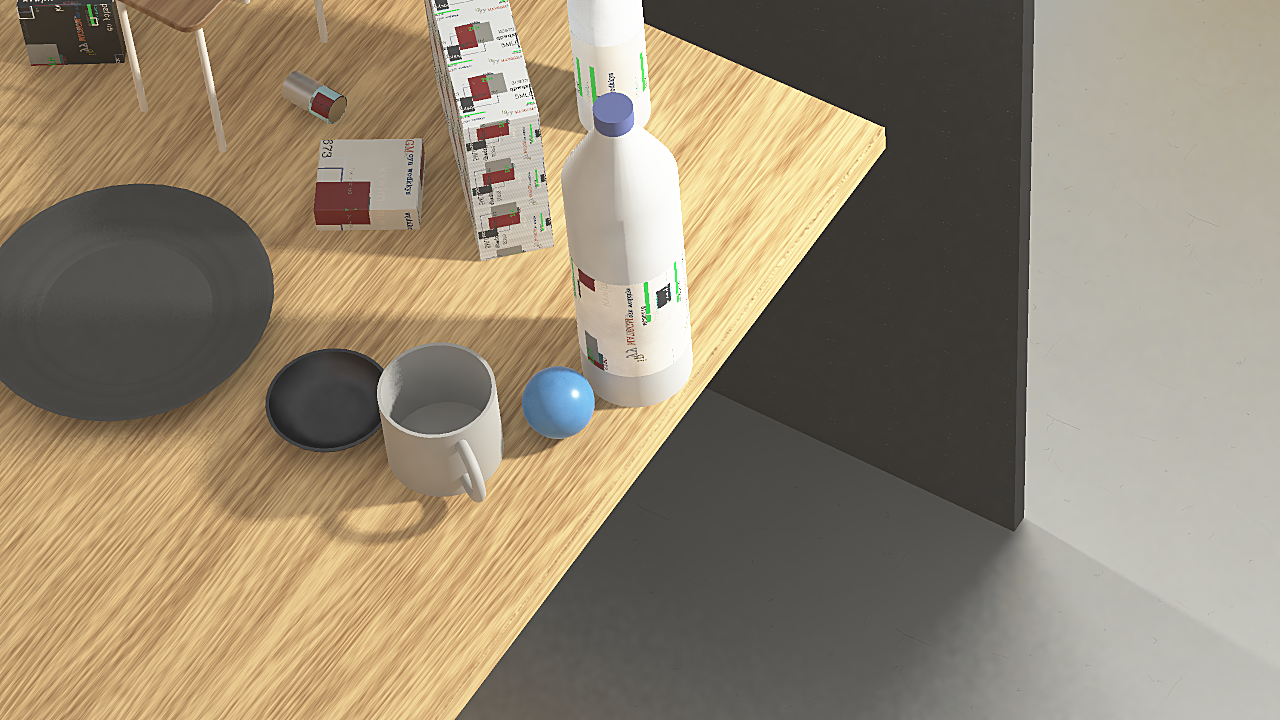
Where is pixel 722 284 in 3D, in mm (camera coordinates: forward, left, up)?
(3550, -66, 60)

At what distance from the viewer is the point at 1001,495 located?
4.375 meters

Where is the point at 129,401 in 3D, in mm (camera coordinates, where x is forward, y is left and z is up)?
(3496, 403, -33)

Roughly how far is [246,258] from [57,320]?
0.523 ft

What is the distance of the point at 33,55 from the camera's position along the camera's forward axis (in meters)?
3.722

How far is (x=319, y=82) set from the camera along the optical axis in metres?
3.675

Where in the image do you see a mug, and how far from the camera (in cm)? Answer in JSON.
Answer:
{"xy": [441, 420], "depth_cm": 347.9}

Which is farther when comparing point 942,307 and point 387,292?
point 942,307

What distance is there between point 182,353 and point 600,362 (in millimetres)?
345

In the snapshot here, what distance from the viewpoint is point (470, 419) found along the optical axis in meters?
3.478

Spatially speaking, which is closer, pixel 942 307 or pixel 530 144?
pixel 530 144

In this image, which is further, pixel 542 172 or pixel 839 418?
pixel 839 418

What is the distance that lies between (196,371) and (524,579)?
1.088 ft

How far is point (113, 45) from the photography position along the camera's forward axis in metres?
3.711

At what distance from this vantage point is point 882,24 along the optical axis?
3.919 meters

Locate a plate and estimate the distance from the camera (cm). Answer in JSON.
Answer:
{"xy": [129, 301], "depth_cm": 356.9}

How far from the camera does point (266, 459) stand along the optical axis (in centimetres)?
347.1

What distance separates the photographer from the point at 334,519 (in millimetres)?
3432

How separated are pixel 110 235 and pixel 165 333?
0.113 metres
